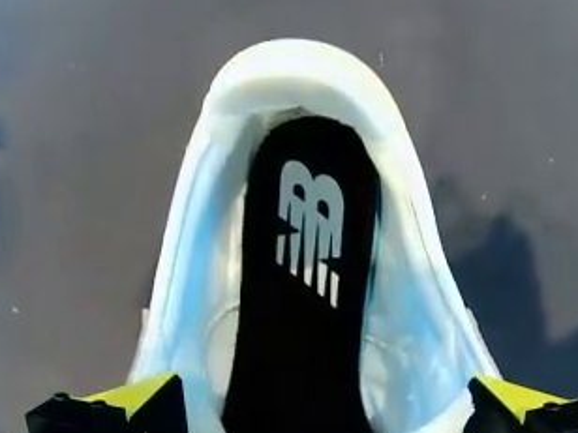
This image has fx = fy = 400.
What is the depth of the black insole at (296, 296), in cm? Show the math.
True size ≈ 5.3 cm
Opposite edges: (241, 296), (365, 298)
Apparent size = √((365 − 241)² + (298 − 296)²) = 124 px
Depth = focal length × true size / apparent size = 400 × 5.3 / 124 = 17.1 cm
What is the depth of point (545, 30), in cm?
21.2
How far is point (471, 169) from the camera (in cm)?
20.9
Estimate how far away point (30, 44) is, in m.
0.21
